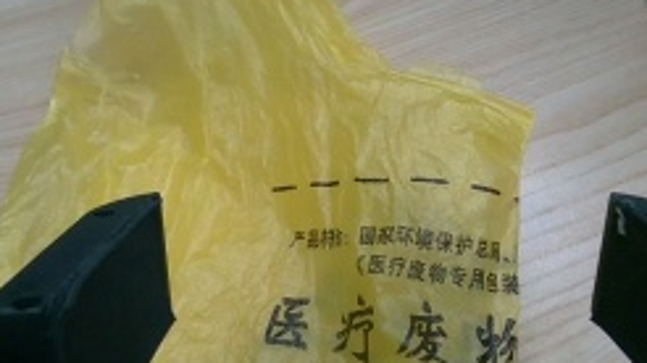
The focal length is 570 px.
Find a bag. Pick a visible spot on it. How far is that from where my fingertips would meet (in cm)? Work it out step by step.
Where the fingertips would meet: pixel (375, 234), depth ≈ 11.4 cm
Bag: pixel (295, 143), depth ≈ 17.6 cm
Ahead = object depth - fingertip depth = 17.6 - 11.4 = 6.2 cm
Right of the fingertips ≈ -1.9 cm
Down from the fingertips ≈ -2.4 cm
Straight-line distance = √(ahead² + right² + down²) = √(6.2² + (-1.9)² + (-2.4)²) = 6.9 cm
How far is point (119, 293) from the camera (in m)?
0.082
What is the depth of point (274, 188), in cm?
18.1
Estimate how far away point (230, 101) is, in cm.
19.4
